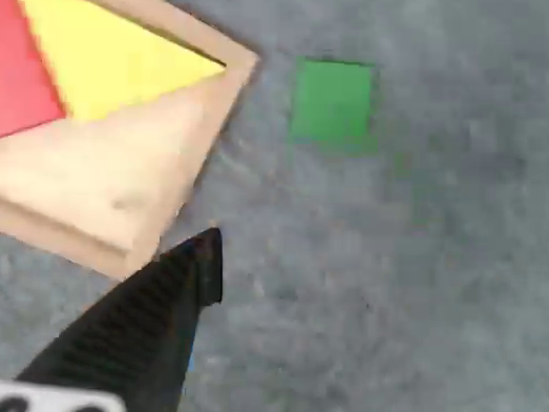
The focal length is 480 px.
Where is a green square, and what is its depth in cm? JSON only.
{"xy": [330, 101], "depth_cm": 22.5}
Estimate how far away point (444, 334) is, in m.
0.275
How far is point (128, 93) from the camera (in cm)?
21.3
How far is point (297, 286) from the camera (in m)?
0.257
